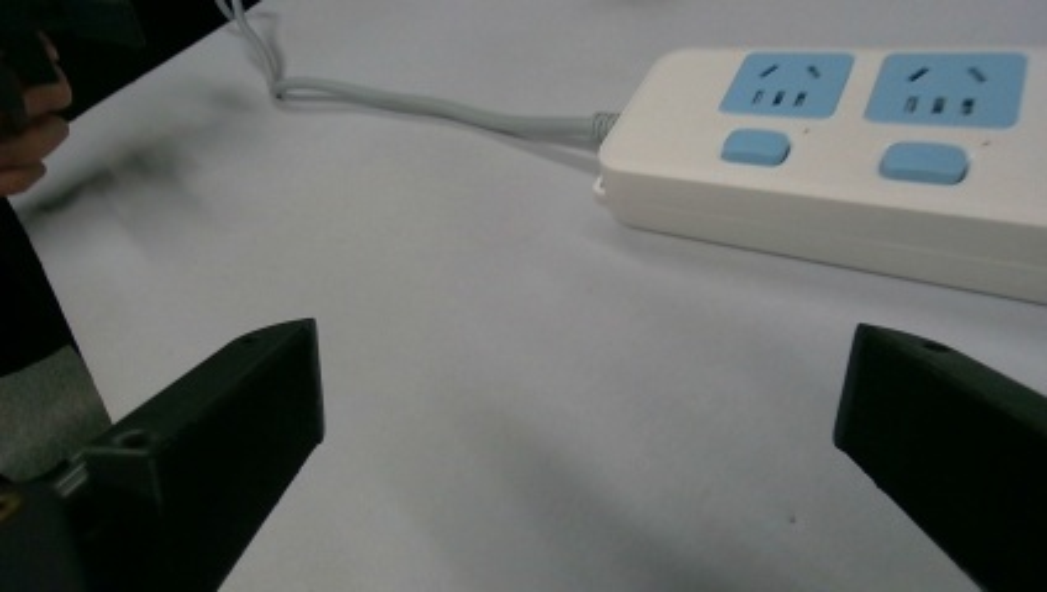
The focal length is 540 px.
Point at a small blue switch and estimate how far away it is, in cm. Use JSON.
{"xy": [754, 146], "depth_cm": 15.8}
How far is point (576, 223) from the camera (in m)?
0.206
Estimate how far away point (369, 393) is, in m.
0.188
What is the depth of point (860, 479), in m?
0.126
